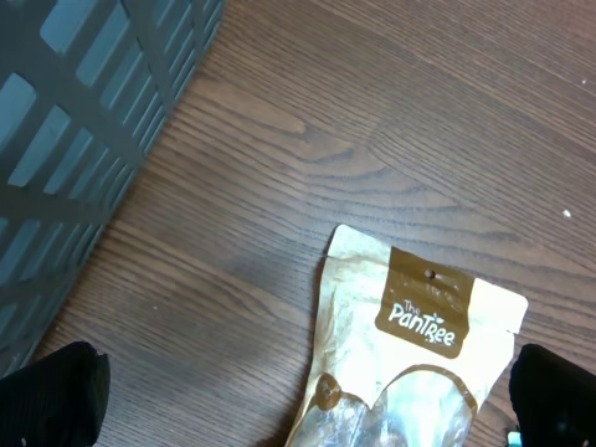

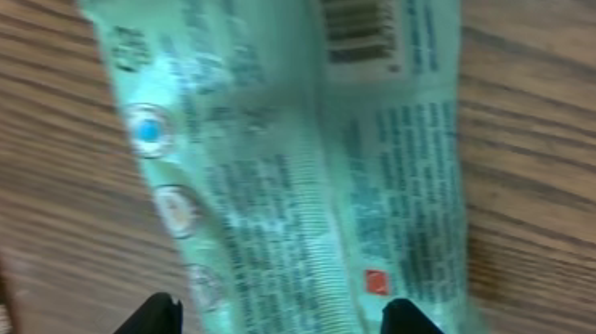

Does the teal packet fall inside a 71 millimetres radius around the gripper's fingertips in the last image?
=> yes
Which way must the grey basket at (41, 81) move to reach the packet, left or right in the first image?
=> right
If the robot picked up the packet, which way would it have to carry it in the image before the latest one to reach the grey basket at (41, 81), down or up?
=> up
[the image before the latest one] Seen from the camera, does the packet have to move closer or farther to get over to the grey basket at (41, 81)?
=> closer
